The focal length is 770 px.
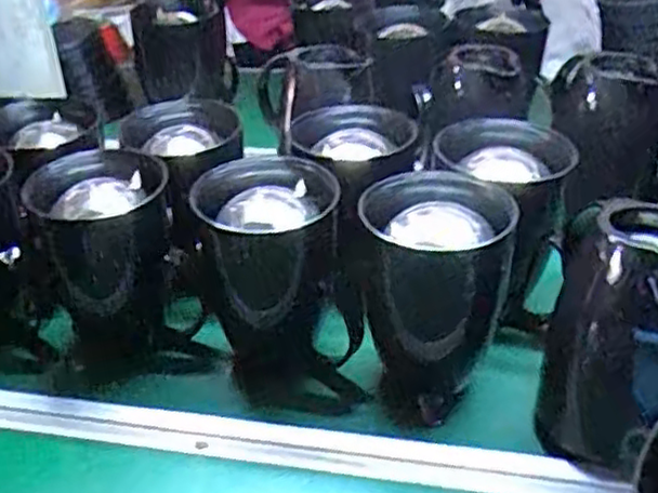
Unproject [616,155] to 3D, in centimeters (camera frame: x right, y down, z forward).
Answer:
(33.3, -10.6, 90.3)

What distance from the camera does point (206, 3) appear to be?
3.930 feet

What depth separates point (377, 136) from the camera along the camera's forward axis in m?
0.819

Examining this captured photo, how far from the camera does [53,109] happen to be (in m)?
0.864

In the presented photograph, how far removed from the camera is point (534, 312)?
80.4 cm

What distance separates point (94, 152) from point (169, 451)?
29.8cm

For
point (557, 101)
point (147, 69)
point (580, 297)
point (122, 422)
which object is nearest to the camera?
point (580, 297)

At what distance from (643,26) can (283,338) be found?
0.731 metres

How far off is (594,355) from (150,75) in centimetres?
84.7

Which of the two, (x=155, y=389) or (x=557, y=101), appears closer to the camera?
(x=155, y=389)

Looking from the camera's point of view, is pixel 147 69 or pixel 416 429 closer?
pixel 416 429

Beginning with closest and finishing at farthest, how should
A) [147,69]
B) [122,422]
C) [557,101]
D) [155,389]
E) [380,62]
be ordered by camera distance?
[122,422] → [155,389] → [557,101] → [380,62] → [147,69]

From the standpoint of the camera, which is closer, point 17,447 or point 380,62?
point 17,447

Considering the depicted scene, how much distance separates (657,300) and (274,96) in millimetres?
542

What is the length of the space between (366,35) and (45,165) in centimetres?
48.9

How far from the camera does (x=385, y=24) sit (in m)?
1.093

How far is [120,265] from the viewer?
0.738 metres

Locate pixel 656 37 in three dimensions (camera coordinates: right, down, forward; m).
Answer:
(0.477, -0.306, 1.138)

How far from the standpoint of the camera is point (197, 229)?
2.343ft

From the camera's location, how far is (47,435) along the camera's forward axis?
68.4 centimetres

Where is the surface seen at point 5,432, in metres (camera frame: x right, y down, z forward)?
(-0.294, 0.170, 0.685)

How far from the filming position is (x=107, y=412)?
0.698m

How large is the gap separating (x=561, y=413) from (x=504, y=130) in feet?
0.978
